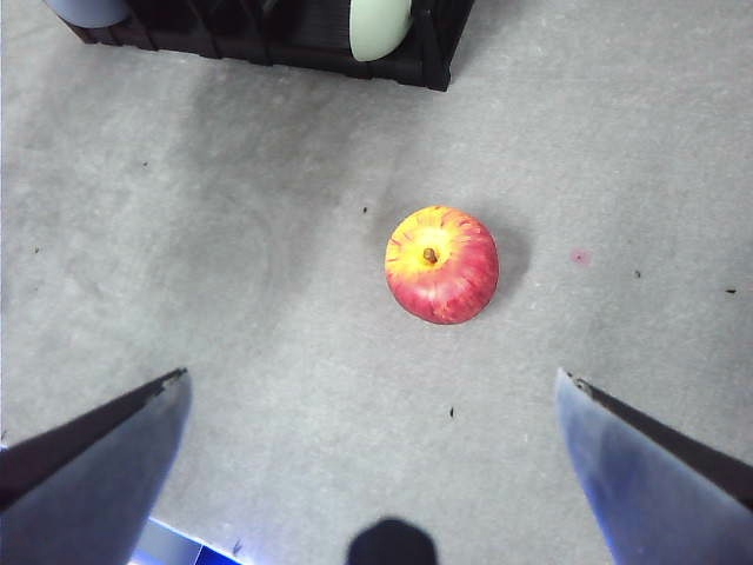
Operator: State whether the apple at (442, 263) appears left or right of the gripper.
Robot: right
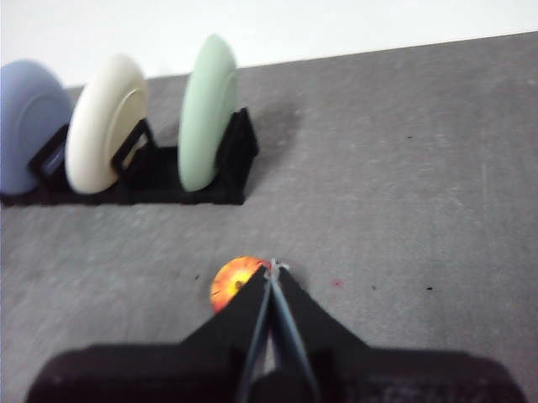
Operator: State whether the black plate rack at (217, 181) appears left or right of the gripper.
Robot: left
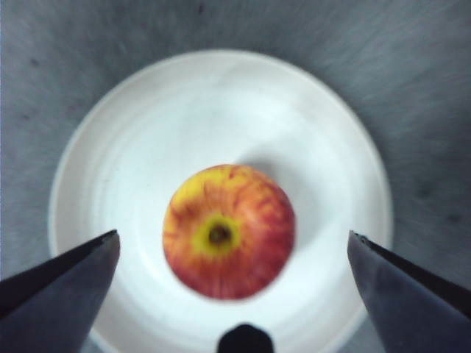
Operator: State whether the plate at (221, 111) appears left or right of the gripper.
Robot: left
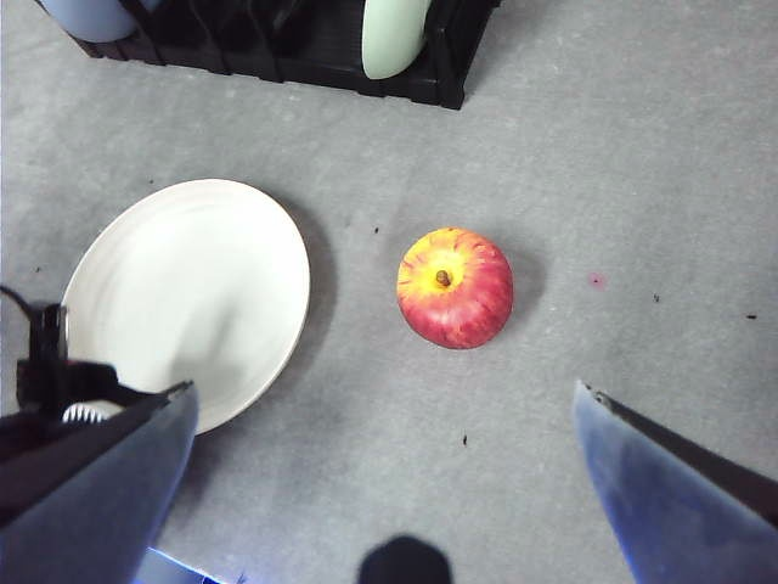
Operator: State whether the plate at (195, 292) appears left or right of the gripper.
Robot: left
